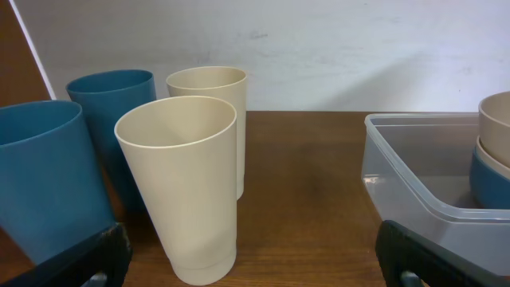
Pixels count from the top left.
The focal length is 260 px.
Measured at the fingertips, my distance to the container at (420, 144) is 367 millimetres.
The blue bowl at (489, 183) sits 297 millimetres from the camera.
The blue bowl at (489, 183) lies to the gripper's right.
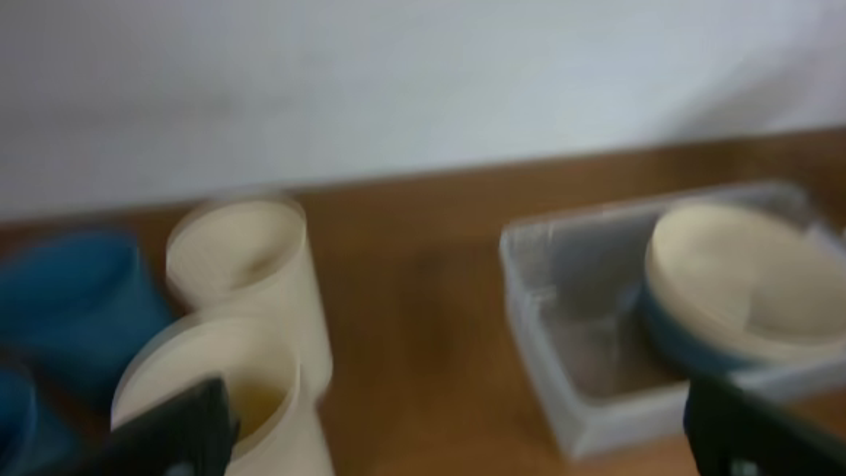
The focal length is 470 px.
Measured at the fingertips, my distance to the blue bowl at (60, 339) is 295 millimetres.
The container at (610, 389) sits 421 millimetres from the camera.
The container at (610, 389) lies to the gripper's right.
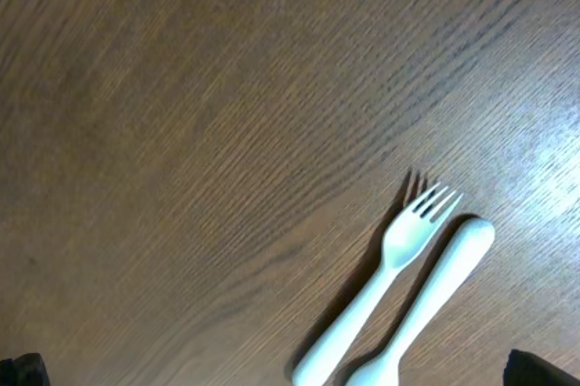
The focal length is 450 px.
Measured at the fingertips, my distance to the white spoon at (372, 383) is 221 millimetres.
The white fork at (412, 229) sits 254 millimetres from the camera.
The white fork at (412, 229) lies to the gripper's right.
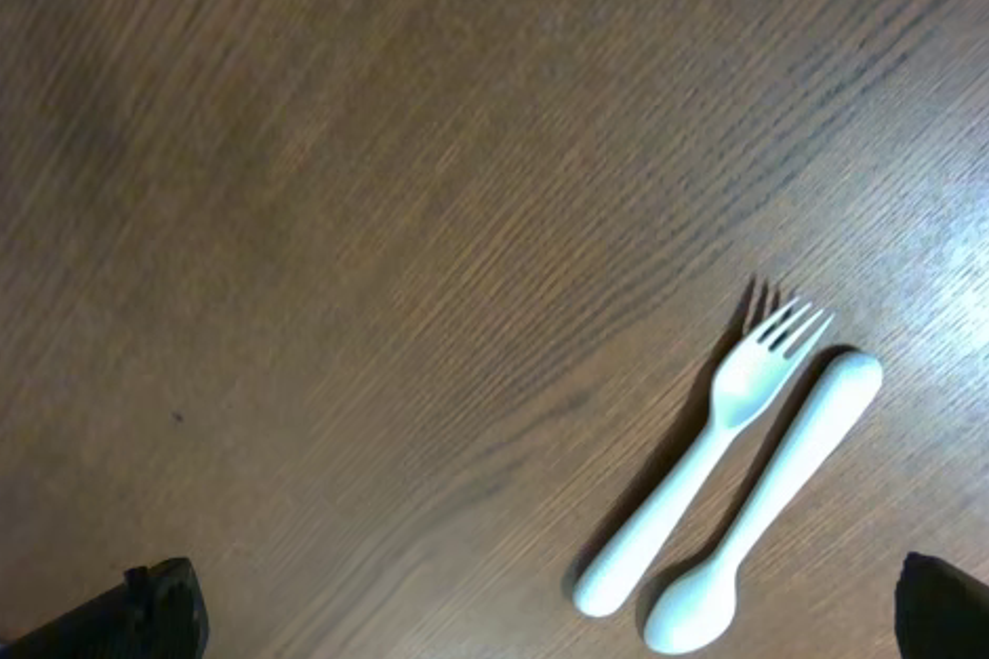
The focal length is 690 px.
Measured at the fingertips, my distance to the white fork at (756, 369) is 182 millimetres.
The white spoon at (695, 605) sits 291 millimetres from the camera.
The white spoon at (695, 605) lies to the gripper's right.
